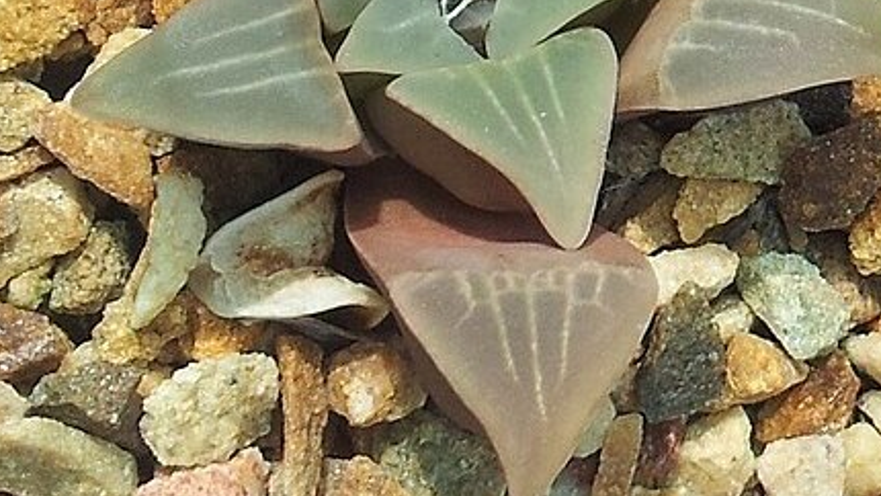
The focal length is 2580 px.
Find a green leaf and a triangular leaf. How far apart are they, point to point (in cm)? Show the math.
Green leaf: pixel (234, 68), depth ≈ 11.9 cm
Triangular leaf: pixel (502, 316), depth ≈ 11.7 cm
Gap across the image ≈ 1.7 cm
Depth gap = 11.9 - 11.7 = 0.2 cm
Distance = √(gap across the image² + depth gap²) = √(1.7² + 0.2²) = 1.7 cm
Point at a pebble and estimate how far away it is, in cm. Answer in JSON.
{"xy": [738, 144], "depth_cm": 13.3}
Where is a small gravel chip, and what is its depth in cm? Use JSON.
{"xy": [210, 408], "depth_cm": 12.6}
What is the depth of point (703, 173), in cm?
13.2
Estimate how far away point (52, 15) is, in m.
0.13
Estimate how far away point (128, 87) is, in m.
0.12
